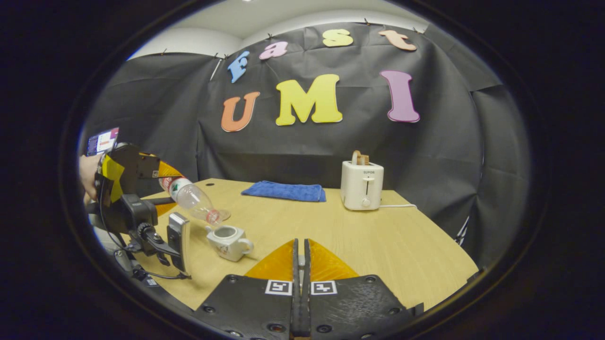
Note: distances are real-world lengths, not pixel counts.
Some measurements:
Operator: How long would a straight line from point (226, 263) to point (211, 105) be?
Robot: 124.8 cm
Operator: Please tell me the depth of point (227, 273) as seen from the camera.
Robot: 17.3 cm
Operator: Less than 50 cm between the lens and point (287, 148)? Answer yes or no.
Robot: no
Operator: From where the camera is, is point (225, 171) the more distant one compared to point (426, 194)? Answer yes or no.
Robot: yes
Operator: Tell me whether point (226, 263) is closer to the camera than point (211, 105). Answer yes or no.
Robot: yes
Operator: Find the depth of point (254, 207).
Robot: 49.7 cm
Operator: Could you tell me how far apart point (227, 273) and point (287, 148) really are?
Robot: 66.7 cm
